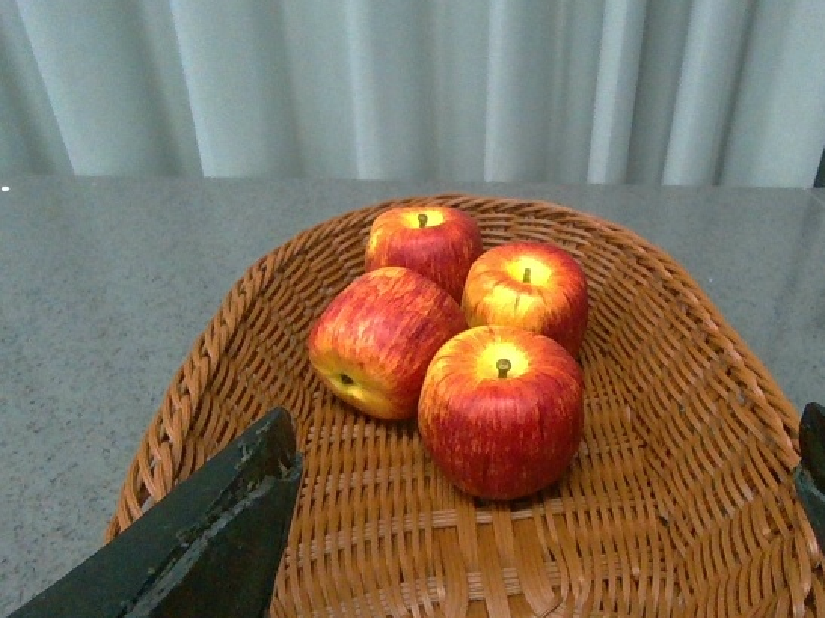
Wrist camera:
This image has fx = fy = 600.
How much further along its pointing direction must the tool tip go to reach the level of the basket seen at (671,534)?
1: 78 mm 2: 45 mm
Answer: 1
What is the lateral distance, with direction, from the gripper tips to the basket?
1: 66 mm to the left 2: 66 mm to the right
Answer: 2
how much further does the gripper need to advance to be level with the table apple seen at (377,335)
1: 1086 mm 2: 548 mm 3: 139 mm 4: 276 mm
Answer: 3
how far is the table apple seen at (377,335) off the gripper centerline, left or right?
1: 56 mm to the right 2: 56 mm to the left
Answer: 2
Which vertical way does the arm shift, in its camera's picture, to aim straight at the basket?
1: up 2: down
Answer: 2
